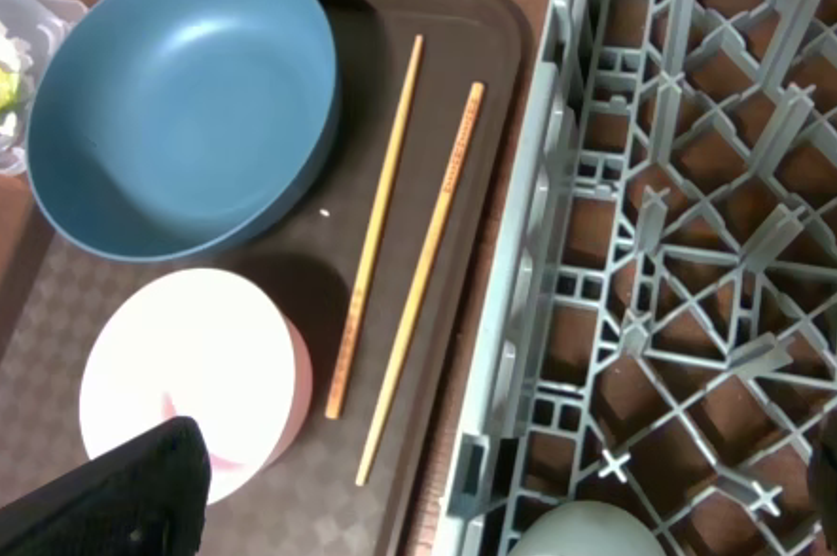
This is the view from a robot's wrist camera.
The camera is separated from the chopstick at (402,341) by 0.338 meters.
In the photo, the chopstick at (402,341) is found to the left of the gripper.
